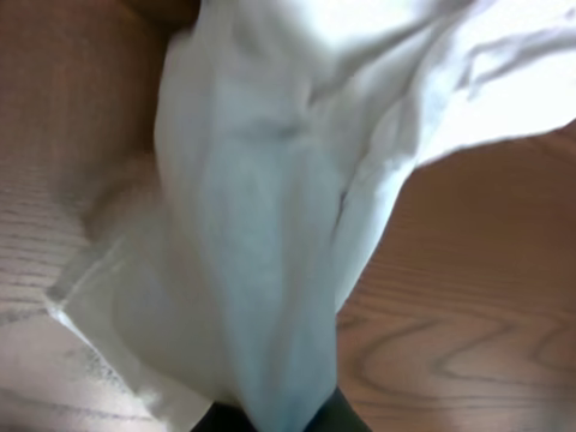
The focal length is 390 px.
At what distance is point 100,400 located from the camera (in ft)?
0.840

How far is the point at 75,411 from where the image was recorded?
0.251 metres

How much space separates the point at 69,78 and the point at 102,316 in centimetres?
14.6

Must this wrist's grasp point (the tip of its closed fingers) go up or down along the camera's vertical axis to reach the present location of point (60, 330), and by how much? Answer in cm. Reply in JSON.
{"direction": "down", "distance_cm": 3.8}

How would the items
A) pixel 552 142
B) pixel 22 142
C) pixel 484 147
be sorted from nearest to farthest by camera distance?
1. pixel 22 142
2. pixel 484 147
3. pixel 552 142

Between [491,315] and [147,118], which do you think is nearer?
[147,118]

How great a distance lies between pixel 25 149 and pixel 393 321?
305 millimetres

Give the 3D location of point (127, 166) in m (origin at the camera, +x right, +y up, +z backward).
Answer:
(-0.100, 0.031, -0.241)

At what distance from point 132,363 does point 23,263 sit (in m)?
0.092

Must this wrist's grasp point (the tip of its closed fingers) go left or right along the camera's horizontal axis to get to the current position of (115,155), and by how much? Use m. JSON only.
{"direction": "left", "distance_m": 0.103}

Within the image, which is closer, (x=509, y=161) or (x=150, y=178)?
(x=150, y=178)

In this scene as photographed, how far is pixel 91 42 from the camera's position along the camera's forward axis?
223 millimetres

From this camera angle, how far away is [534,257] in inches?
16.25

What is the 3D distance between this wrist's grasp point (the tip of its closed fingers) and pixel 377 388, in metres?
0.296

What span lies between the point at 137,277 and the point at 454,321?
0.295 meters

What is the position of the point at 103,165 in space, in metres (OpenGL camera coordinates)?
(-0.113, 0.031, -0.236)

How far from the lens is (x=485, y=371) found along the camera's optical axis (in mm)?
408

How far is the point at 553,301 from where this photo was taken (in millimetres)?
437

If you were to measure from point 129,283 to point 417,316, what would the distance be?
251 mm

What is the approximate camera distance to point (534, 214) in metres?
0.402

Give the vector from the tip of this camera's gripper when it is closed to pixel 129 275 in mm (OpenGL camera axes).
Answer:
(-98, -4, -150)

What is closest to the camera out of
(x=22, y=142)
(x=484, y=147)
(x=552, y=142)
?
(x=22, y=142)

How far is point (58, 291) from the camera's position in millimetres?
236

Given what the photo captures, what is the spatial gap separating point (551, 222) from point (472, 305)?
13.1cm

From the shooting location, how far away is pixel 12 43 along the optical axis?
0.209m

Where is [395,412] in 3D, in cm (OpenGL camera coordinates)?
(10.1, -18.4, -36.5)
